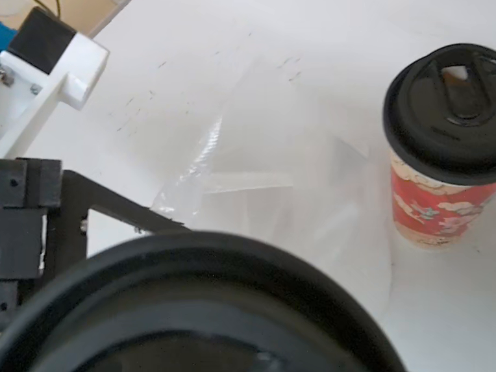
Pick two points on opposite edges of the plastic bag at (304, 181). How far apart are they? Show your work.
Physical span ~ 21.6 cm
Edge pixels: (204, 134), (386, 220)
Span in pixels = sqrt((386 - 204)**2 + (220 - 134)**2) = 201 px
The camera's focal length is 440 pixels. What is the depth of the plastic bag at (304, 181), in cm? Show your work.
Depth = focal length * physical span / span in pixels = 440 * 21.6 / 201 = 47.3 cm
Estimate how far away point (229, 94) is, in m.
0.545
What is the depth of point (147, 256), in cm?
7.4
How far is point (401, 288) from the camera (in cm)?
38.4
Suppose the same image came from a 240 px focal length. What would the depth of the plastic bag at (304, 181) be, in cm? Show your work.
Depth = focal length * physical span / span in pixels = 240 * 21.6 / 201 = 25.8 cm
